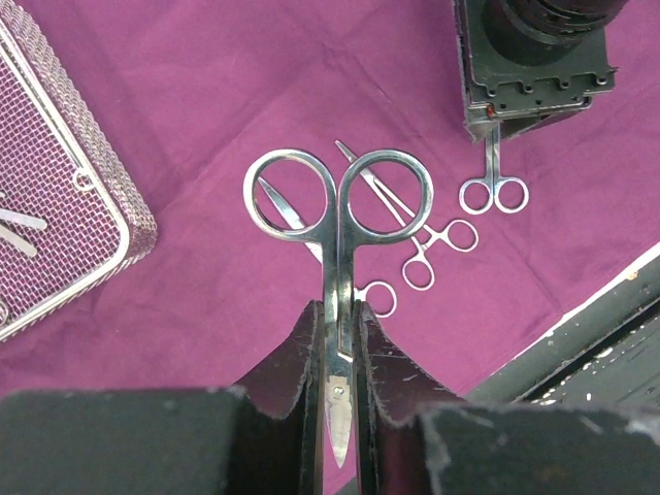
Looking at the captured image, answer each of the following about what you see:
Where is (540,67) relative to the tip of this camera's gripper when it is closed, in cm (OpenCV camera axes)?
(11.2, -11.8, 9.1)

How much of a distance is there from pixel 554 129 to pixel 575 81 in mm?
110

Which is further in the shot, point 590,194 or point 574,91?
point 590,194

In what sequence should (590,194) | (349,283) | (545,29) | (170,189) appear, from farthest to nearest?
(170,189), (590,194), (545,29), (349,283)

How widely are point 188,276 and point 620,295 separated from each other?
36.4 centimetres

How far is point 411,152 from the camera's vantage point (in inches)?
14.12

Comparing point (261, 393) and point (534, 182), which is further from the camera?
point (534, 182)

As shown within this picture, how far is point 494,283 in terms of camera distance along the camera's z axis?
0.362 meters

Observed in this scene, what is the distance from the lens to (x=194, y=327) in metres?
0.392

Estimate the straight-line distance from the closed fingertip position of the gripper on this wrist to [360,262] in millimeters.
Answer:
224

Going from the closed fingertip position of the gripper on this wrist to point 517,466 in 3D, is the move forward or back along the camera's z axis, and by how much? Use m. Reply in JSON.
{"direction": "back", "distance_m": 0.114}

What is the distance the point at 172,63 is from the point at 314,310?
0.322 meters

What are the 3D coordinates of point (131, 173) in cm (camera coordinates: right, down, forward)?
(-17.0, -6.3, 38.3)

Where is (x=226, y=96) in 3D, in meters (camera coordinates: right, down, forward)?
(-0.085, -0.125, 0.368)

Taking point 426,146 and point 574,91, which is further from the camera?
point 426,146

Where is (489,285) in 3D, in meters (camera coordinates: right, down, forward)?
(0.131, 0.031, 0.363)

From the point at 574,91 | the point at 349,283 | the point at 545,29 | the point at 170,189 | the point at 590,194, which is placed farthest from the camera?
the point at 170,189

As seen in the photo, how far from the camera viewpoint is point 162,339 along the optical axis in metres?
0.396

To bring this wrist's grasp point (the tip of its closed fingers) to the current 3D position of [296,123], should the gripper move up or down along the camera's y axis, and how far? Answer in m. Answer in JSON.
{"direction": "up", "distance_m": 0.121}

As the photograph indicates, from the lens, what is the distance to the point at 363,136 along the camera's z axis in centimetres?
36.1

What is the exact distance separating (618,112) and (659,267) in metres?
0.130

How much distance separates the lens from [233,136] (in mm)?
371

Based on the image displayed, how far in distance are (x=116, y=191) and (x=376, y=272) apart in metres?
0.211

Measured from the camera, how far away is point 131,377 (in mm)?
403

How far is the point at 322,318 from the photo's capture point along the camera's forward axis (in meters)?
0.126

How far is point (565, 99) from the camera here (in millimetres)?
245

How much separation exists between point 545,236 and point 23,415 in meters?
0.377
